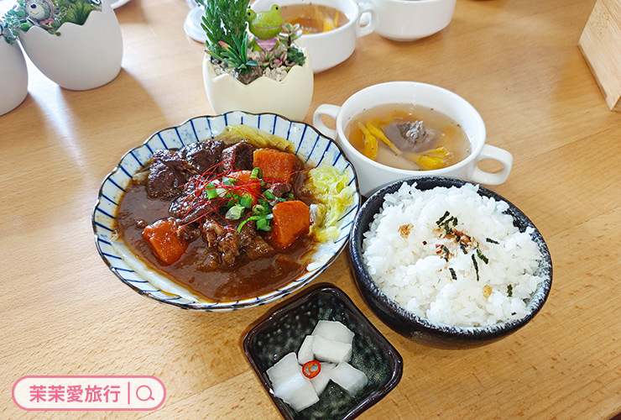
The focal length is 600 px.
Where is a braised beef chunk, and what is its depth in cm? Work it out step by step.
Location: (166, 174)
Edges: (157, 197), (175, 151)
Size in pixels = sqrt((175 - 157)**2 + (197 - 151)**2) = 49 px
True size ~ 4.0 cm
Distance from the camera = focal length * true size / size in pixels = 600 * 4.0 / 49 = 49.0 cm
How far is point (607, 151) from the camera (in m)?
0.55
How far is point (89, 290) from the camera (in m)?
0.46
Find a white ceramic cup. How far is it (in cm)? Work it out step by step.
Location: (424, 98)
Edges: (313, 115), (511, 155)
Size in pixels = sqrt((511 - 313)**2 + (155 - 115)**2) = 202 px
True size ~ 17.1 cm
Distance from the camera = focal length * true size / size in pixels = 600 * 17.1 / 202 = 50.8 cm
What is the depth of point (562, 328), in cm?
43.6
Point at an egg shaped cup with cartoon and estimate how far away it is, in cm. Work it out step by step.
Location: (263, 86)
Edges: (207, 95), (310, 61)
Size in pixels = sqrt((310 - 207)**2 + (95 - 61)**2) = 108 px
True size ~ 9.4 cm
Distance from the camera = focal length * true size / size in pixels = 600 * 9.4 / 108 = 52.2 cm
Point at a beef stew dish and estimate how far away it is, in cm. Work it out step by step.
Location: (227, 210)
Edges: (96, 235), (355, 187)
Size in pixels = sqrt((355 - 96)**2 + (235 - 187)**2) = 263 px
True size ~ 20.6 cm
Distance from the camera = focal length * true size / size in pixels = 600 * 20.6 / 263 = 47.0 cm
